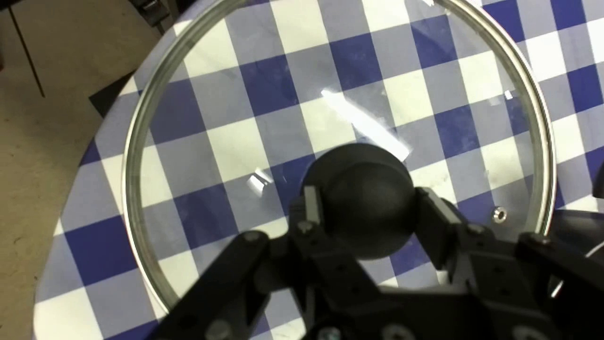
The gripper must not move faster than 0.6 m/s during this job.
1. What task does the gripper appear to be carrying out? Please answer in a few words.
Grasping a lid by its handle
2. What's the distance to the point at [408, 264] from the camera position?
Approximately 32.7 cm.
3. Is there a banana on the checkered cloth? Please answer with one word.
No
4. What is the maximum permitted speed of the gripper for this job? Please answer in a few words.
0.6 m/s
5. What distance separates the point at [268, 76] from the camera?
It's about 28.9 cm away.
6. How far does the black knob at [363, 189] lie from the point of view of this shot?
It's roughly 15.6 cm from the lens.
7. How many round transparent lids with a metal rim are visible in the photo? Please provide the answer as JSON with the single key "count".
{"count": 1}
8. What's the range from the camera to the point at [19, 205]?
About 95.4 cm.
